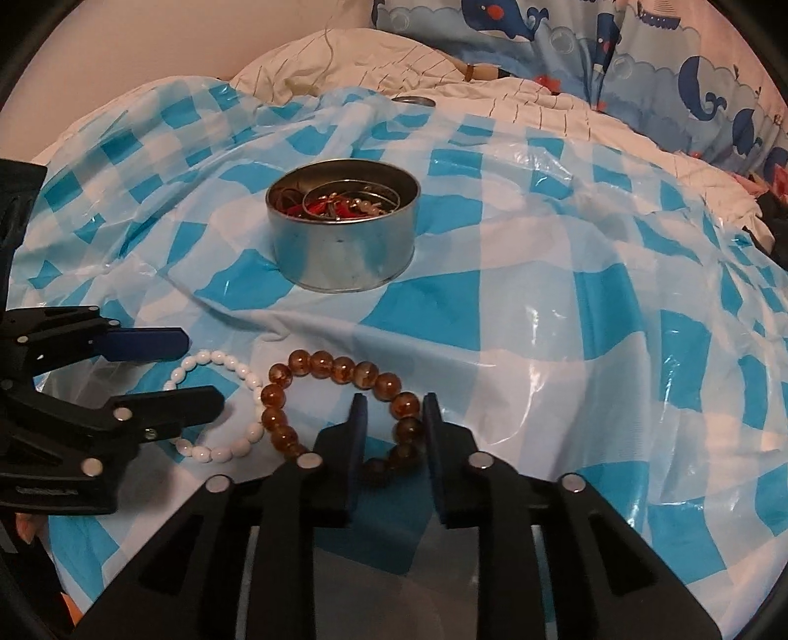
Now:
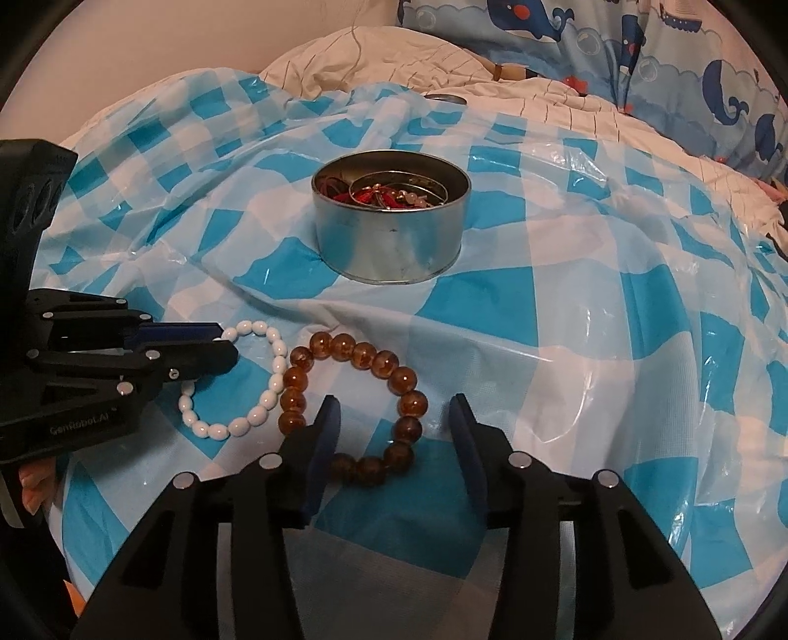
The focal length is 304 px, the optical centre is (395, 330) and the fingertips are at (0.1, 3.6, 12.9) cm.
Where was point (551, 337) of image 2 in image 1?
[494, 341]
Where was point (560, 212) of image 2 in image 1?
[515, 214]
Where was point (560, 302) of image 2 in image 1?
[505, 305]
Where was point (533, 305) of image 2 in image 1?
[477, 309]
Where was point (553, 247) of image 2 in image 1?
[505, 250]
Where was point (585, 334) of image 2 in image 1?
[532, 336]
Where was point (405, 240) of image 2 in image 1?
[353, 249]
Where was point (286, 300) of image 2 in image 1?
[242, 311]
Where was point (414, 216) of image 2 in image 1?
[361, 226]
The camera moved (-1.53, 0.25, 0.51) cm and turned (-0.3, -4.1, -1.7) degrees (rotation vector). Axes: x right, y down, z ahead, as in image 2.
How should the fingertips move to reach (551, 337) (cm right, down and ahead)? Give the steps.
Match in image 1: (494, 341)
Lens distortion: too large to triangulate
Depth: about 12.0 cm
Right of the camera: about 6.8 cm
Down from the camera: about 0.3 cm
From the fingertips = (right, down, depth) - fingertips = (6.8, 0.3, 12.0) - (0.1, 3.6, 12.9) = (6.7, -3.3, -0.9) cm
Would the fingertips close on that exact spot? no
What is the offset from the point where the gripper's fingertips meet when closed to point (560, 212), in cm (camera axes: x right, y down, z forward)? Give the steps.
Match in image 1: (515, 214)
Lens distortion: too large to triangulate
Depth: about 18.4 cm
Right of the camera: about 11.9 cm
Down from the camera: about -8.5 cm
From the fingertips = (right, down, depth) - fingertips = (11.9, -8.5, 18.4) - (0.1, 3.6, 12.9) = (11.8, -12.1, 5.5) cm
Would the fingertips close on that exact spot? no
